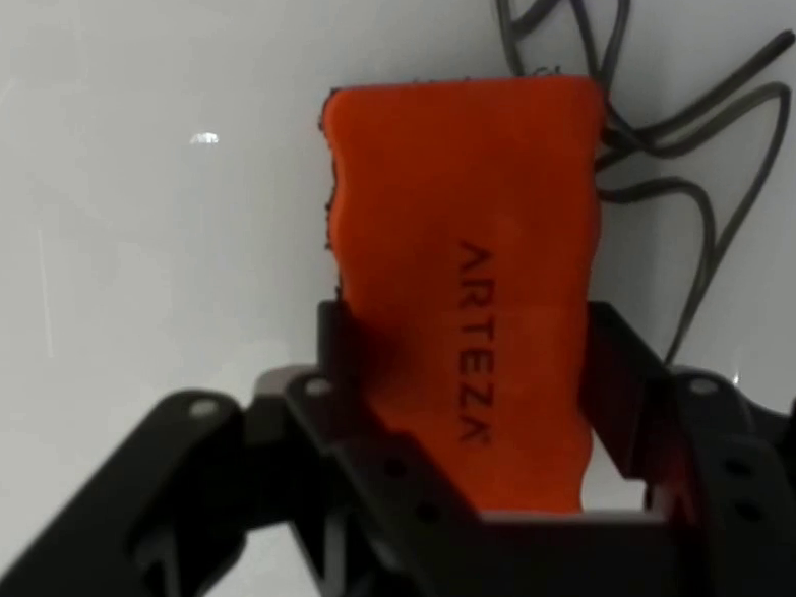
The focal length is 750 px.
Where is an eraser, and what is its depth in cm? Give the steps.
Position in the image: (467, 201)
Edge pixels: (342, 294), (586, 294)
Apparent size = 586 - 342 = 244 px
Actual size ≈ 5.0 cm
Depth = focal length × actual size / apparent size = 750 × 5.0 / 244 = 15.4 cm
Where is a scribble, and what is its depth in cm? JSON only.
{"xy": [711, 247], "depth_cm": 19.0}
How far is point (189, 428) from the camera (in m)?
0.111
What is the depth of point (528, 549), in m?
0.088
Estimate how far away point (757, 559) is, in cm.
7.7
